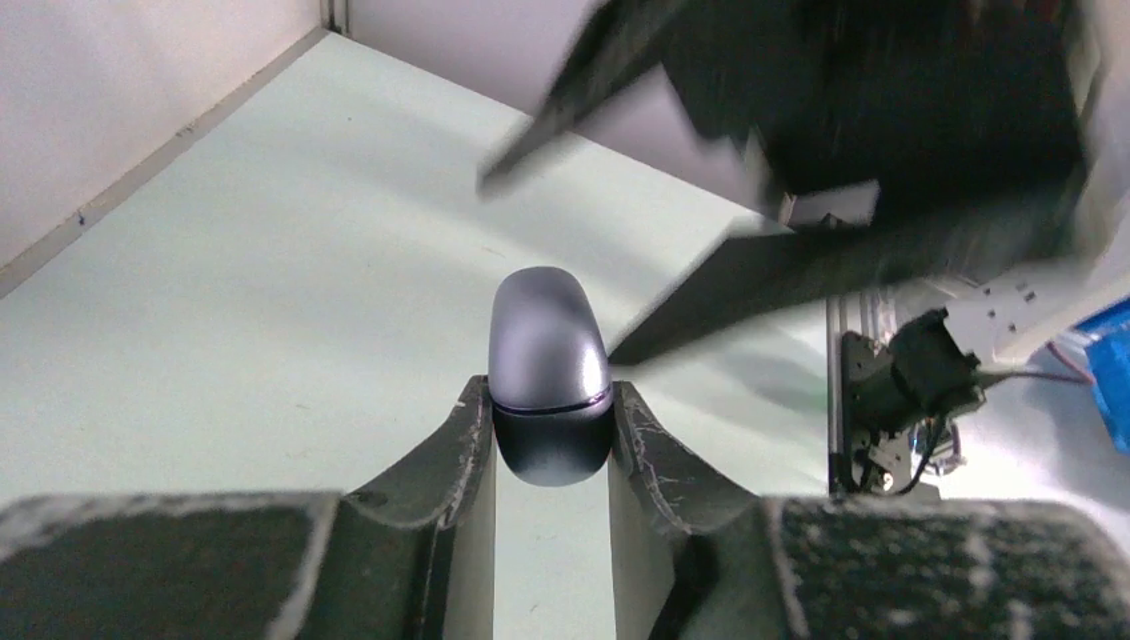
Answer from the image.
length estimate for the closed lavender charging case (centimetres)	5.1
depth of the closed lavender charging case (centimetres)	12.3
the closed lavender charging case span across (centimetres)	2.6
